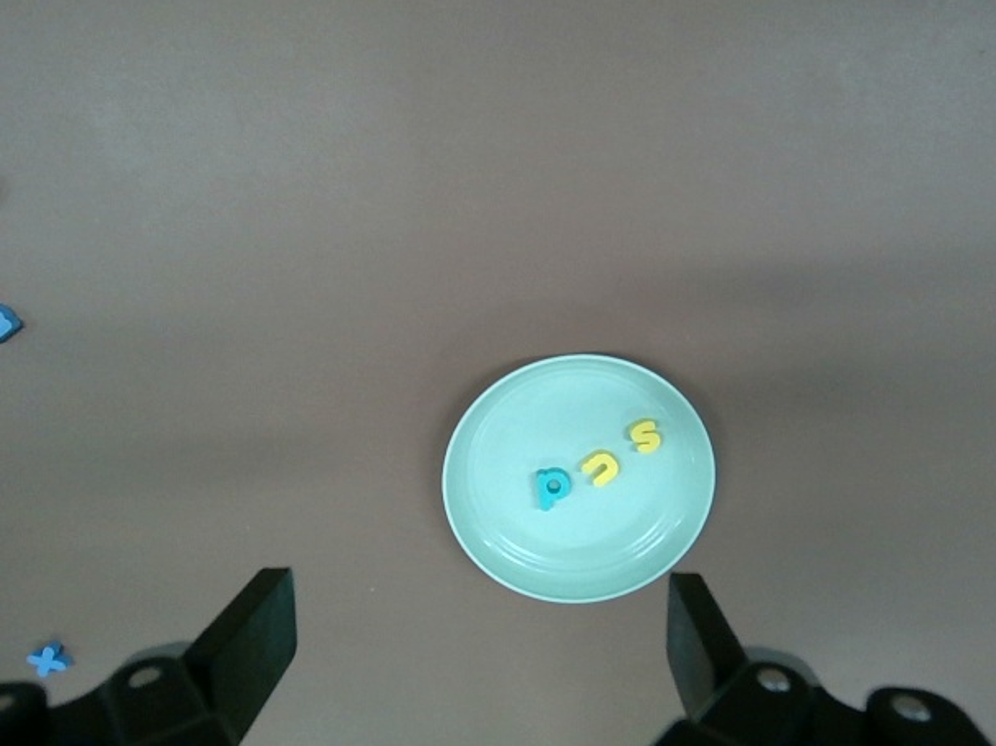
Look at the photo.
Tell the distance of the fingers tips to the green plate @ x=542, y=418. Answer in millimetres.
roughly 304 millimetres
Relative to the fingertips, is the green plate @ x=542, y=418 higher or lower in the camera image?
higher
